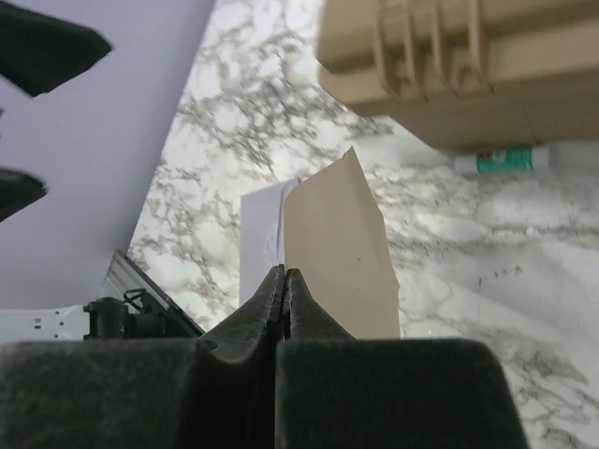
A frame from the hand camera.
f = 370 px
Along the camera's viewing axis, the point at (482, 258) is 35.9 cm out.
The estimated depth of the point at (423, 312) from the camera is 38.5 cm.
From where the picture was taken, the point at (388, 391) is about 3.1 cm away.
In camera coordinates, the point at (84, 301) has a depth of 86.2 cm.
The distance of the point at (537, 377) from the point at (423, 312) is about 11.2 cm.
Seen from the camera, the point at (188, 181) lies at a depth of 72.7 cm.
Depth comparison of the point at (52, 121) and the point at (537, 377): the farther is the point at (52, 121).
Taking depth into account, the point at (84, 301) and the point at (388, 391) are 99.5 cm apart.
